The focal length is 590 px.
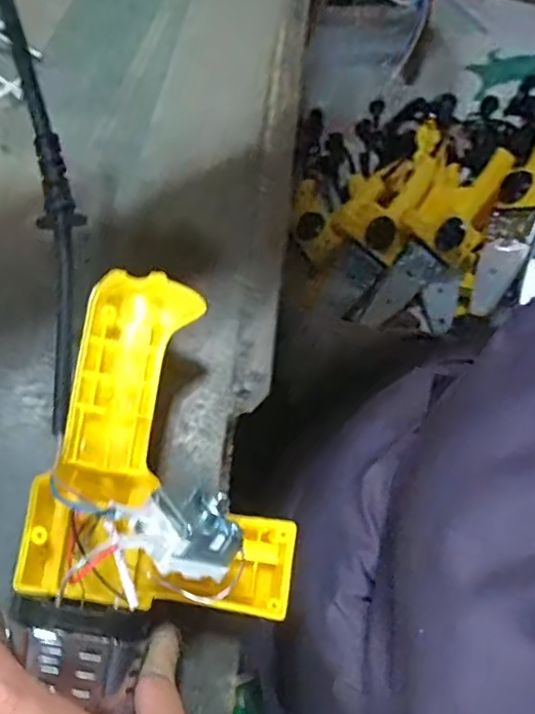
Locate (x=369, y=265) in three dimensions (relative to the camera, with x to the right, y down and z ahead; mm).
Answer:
(152, -130, 1148)

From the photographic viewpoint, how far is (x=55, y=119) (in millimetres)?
365

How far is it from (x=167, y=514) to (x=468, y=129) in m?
1.52

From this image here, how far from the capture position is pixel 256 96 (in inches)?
15.75

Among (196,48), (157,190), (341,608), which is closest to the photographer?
(341,608)

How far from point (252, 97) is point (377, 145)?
114.7 cm

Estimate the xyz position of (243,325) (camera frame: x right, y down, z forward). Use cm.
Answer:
(-1.7, -1.2, 32.9)

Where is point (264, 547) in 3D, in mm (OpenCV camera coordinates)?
(-3, 89, 268)

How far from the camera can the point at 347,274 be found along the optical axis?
3.783ft

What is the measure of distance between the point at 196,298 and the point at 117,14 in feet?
0.69

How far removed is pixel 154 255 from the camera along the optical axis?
34.4 centimetres

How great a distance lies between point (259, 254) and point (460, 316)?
100.5 centimetres

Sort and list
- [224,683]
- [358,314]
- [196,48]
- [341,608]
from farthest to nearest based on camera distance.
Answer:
[358,314] > [196,48] > [341,608] > [224,683]

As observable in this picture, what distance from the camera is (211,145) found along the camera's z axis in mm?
380

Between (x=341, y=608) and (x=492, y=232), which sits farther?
(x=492, y=232)

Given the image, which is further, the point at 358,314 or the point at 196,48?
the point at 358,314

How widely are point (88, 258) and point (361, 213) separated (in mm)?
867

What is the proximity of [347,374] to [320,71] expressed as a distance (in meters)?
1.25

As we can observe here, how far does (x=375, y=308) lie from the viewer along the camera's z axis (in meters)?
1.18

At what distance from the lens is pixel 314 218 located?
1167 mm

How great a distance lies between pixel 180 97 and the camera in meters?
0.39

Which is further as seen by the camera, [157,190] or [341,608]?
[157,190]

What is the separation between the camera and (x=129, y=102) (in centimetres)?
37.9
